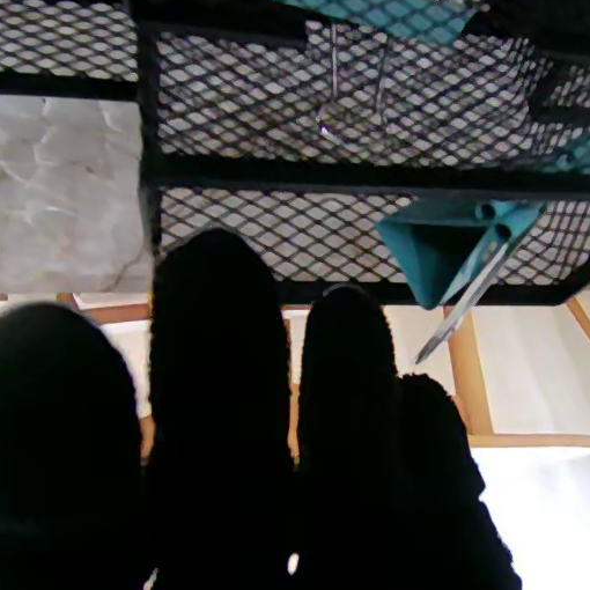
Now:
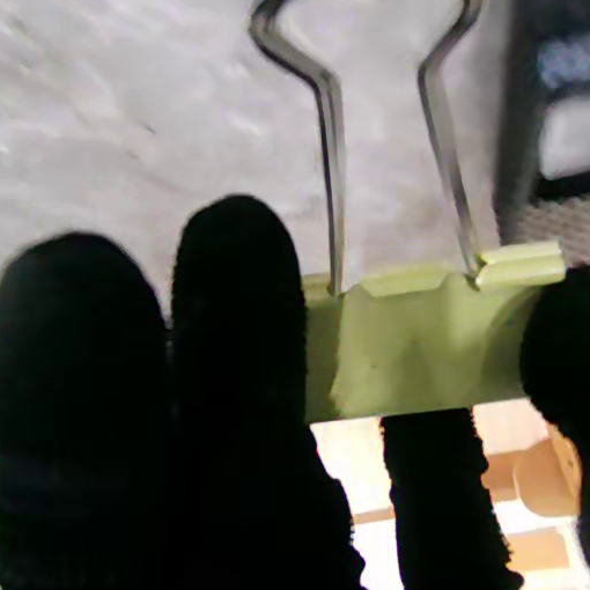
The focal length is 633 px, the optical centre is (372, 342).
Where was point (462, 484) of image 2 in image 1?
moved
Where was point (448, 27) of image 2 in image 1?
out of view
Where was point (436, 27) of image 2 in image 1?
out of view
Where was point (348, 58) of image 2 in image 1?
out of view
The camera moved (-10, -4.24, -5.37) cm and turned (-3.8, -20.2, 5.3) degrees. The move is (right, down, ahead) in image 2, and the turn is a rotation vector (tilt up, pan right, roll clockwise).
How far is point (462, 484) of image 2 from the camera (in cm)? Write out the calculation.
Match in image 1: it moved, so can't triangulate
Depth by eye ≈ 13.9 cm
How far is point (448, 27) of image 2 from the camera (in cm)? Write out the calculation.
Match in image 1: out of view, so can't triangulate
Depth by eye ≈ 15.6 cm
